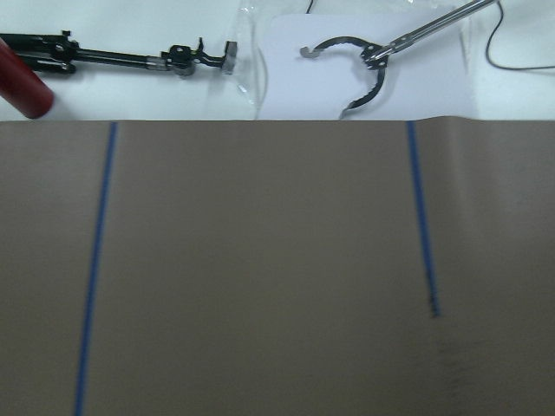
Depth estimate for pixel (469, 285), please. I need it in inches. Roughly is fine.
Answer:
Around 17 in
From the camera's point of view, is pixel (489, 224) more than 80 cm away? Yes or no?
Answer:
No
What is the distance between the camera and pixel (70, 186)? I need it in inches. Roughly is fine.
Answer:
Around 19 in
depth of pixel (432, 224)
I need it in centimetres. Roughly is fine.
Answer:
Around 44 cm
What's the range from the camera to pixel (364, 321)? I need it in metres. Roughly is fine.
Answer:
Around 0.42 m
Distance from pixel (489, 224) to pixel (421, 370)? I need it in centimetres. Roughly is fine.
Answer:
Around 17 cm
